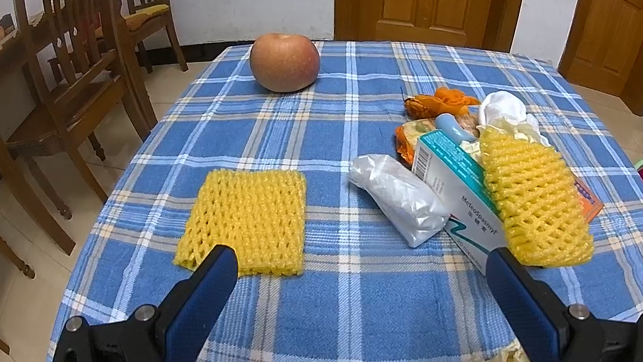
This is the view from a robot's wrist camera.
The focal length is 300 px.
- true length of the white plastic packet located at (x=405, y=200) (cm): 7.1
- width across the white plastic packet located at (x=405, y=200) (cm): 3.0
